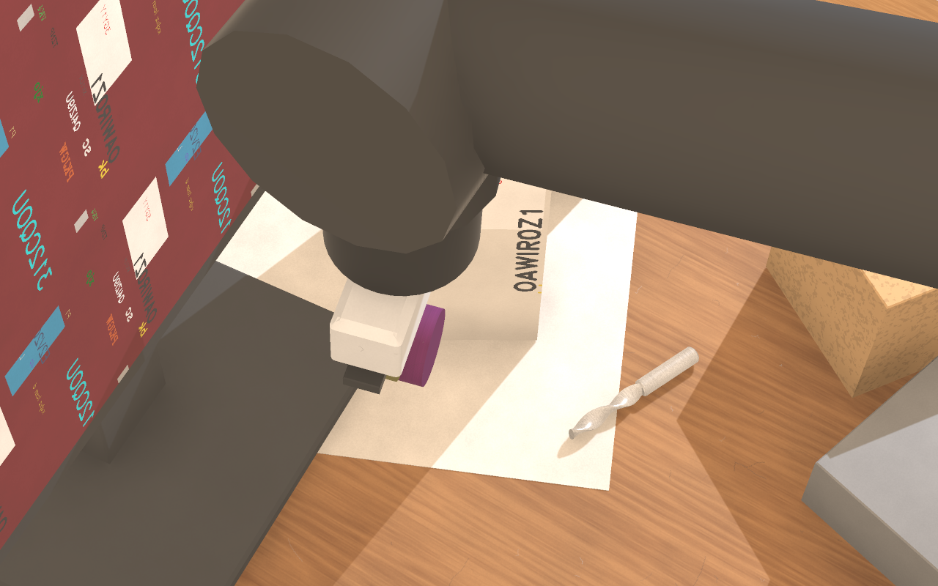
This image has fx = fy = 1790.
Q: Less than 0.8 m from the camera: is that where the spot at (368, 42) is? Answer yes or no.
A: yes
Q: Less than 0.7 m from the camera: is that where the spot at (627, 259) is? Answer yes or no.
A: no
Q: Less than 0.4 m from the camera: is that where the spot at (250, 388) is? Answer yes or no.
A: no
